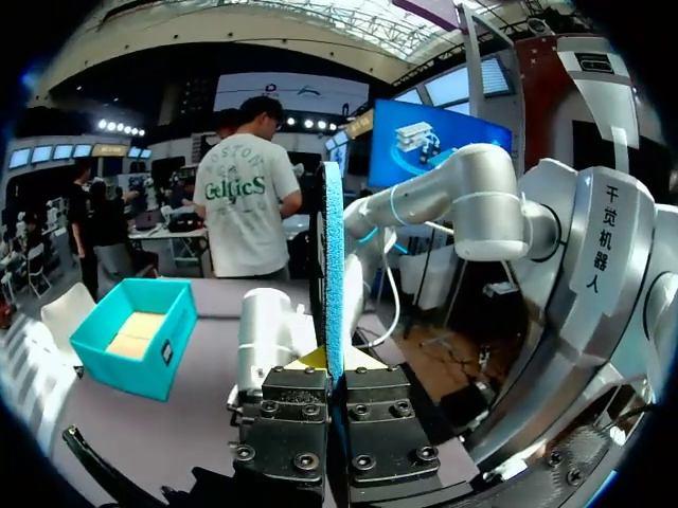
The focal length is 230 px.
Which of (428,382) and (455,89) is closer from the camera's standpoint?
(428,382)

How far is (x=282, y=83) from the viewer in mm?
3831

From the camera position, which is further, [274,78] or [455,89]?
[274,78]

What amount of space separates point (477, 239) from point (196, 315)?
2.629 feet

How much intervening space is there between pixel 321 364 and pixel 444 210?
1.146ft

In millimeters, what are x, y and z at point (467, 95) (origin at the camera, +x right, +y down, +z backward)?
(1647, -2064, -1900)

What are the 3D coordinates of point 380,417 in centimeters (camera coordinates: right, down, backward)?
(1.5, 5.6, -6.4)

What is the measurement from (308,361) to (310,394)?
0.021 metres

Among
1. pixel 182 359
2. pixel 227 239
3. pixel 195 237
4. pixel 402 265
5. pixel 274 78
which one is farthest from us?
pixel 274 78

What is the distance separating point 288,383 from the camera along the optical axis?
0.249ft

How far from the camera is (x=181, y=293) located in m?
0.533

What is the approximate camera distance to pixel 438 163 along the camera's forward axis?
4.287ft

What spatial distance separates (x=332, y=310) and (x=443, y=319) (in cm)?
213.5

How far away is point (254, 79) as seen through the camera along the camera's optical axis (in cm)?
361.5

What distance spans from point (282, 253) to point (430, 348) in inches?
58.04

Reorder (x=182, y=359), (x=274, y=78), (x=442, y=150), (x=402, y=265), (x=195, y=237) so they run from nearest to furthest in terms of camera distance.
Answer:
(x=182, y=359), (x=442, y=150), (x=195, y=237), (x=402, y=265), (x=274, y=78)

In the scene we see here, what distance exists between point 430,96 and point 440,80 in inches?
13.41

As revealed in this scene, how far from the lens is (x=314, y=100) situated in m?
4.204

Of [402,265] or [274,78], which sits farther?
[274,78]

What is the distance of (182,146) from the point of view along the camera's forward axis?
11.916 ft

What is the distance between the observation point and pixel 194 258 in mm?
2725

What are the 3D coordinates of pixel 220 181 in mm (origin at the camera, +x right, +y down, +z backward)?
(-521, -348, -866)

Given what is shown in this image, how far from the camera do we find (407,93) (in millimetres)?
2949
